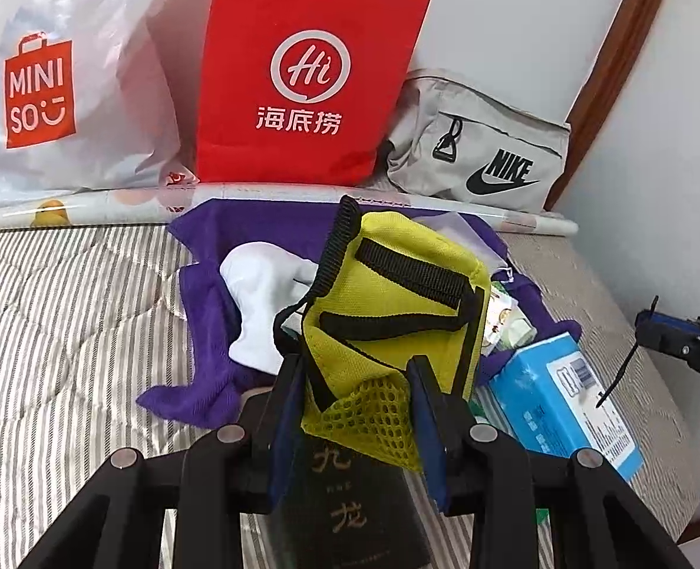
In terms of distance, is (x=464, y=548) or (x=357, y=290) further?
(x=464, y=548)

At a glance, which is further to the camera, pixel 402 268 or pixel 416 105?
pixel 416 105

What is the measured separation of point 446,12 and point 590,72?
38.9 centimetres

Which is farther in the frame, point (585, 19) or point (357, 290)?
point (585, 19)

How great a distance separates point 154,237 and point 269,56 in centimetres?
21.6

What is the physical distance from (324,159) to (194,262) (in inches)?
7.99

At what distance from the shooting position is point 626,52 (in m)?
0.455

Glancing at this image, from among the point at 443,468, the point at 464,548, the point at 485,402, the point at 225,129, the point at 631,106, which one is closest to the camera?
the point at 443,468

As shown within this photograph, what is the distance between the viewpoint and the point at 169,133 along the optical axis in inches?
13.34

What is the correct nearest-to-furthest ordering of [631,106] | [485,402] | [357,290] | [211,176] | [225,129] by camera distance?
[357,290] → [485,402] → [225,129] → [211,176] → [631,106]

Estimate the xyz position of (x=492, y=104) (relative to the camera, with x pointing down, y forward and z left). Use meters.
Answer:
(-0.250, 0.433, -0.198)

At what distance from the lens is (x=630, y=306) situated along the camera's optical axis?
0.571m

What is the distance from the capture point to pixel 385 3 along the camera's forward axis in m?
0.291

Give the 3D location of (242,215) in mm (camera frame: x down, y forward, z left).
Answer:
(-66, 336, 104)

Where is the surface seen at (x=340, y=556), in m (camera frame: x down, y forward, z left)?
(0.130, 0.137, 0.005)

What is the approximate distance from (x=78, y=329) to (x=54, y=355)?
0.104ft

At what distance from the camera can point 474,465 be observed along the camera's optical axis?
0.239ft

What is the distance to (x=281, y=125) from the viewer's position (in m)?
0.372

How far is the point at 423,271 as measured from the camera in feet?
0.502

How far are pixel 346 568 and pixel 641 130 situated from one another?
81.2 cm

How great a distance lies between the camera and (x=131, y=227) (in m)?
0.320

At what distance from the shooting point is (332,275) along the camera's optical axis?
137 mm

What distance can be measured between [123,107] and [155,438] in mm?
275
